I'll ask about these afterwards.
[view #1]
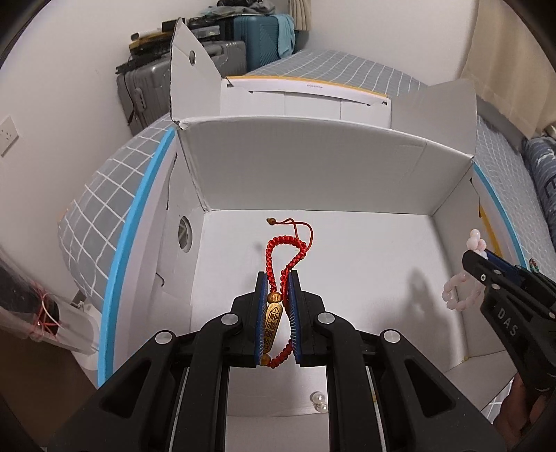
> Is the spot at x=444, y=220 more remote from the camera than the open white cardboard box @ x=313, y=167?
Yep
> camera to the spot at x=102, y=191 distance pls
25.1 cm
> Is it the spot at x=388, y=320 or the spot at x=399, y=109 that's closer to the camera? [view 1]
The spot at x=388, y=320
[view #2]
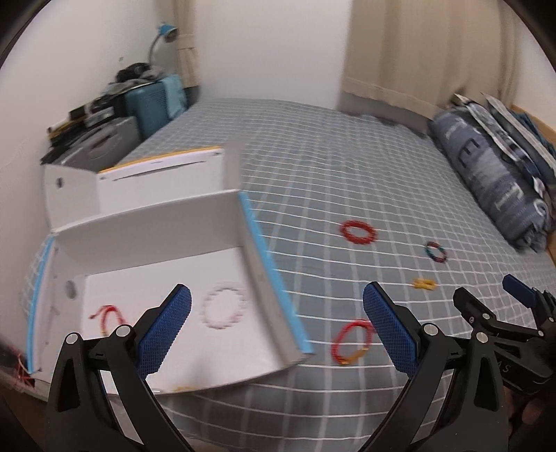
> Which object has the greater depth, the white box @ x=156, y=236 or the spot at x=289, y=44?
The spot at x=289, y=44
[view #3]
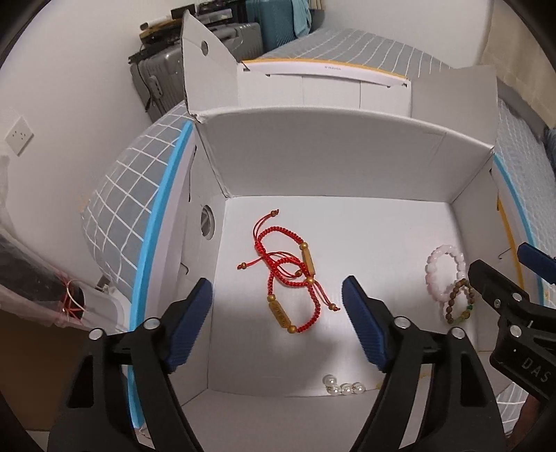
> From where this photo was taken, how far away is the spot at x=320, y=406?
13.9 cm
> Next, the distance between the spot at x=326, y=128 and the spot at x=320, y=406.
24.7 cm
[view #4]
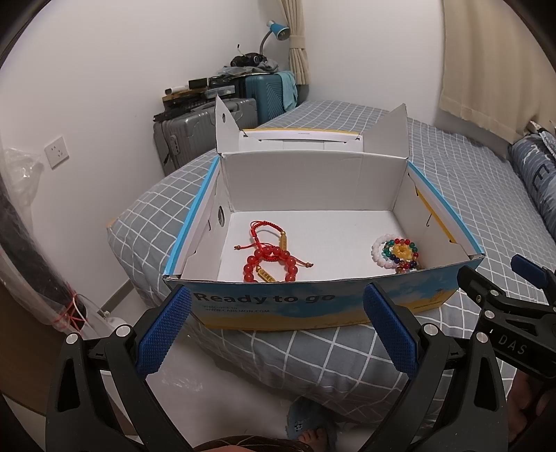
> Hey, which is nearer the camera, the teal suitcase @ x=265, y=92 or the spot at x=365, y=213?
The spot at x=365, y=213
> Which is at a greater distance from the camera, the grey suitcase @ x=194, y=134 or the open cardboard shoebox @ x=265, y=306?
The grey suitcase
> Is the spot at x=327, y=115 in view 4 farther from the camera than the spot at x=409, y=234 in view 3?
Yep
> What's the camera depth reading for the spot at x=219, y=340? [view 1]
6.6 cm
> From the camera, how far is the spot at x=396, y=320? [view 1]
18.4 cm
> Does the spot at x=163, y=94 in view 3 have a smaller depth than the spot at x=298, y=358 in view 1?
Nope
